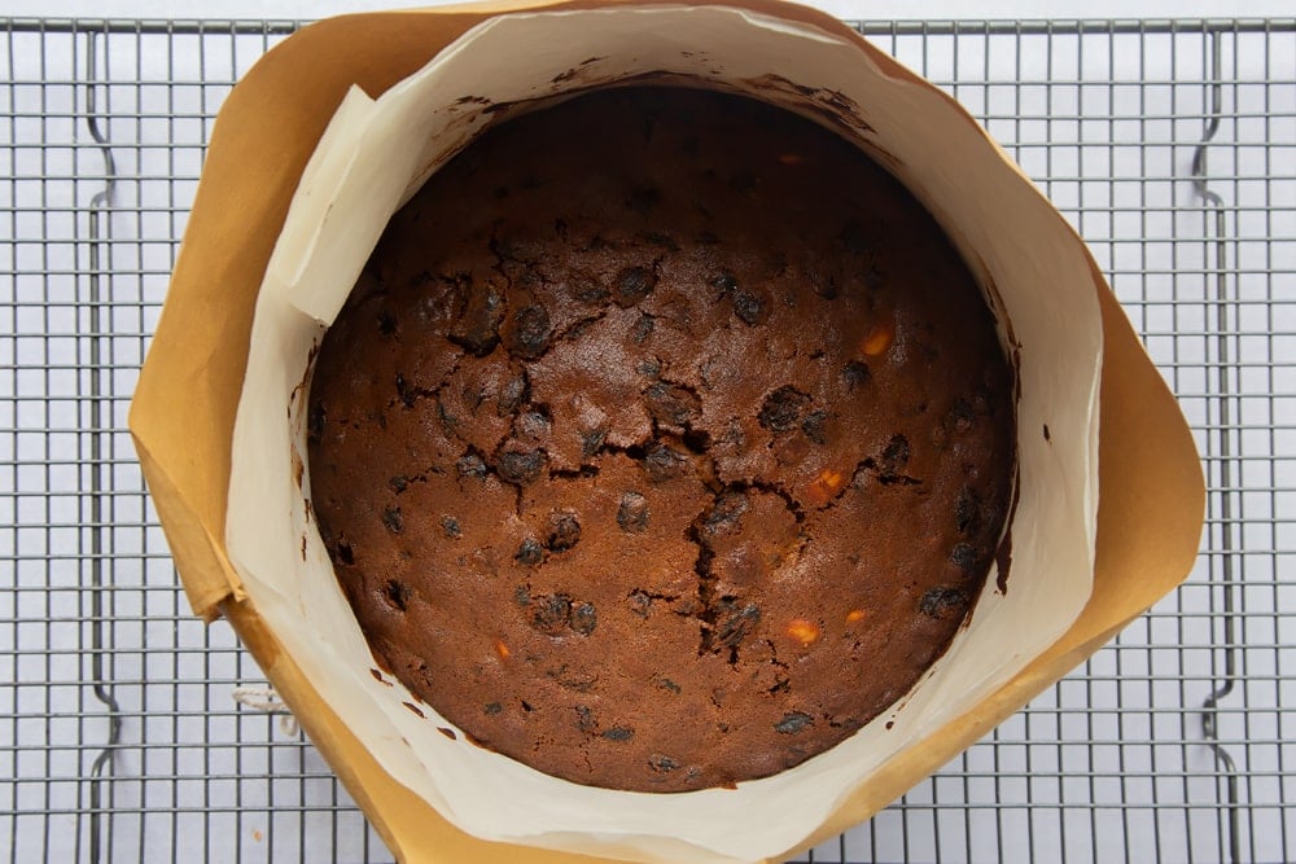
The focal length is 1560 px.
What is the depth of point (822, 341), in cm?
43.6
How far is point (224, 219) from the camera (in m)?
0.36
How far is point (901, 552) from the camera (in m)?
0.44
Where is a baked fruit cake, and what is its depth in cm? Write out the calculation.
Pixel: (661, 439)
Edges: (376, 672), (931, 222)
Size in the image = sqrt((931 - 376)^2 + (672 - 222)^2) = 715 px
Real size ≈ 20.0 cm
Distance from the camera = focal length * real size / size in the image = 1560 * 20.0 / 715 = 43.6 cm
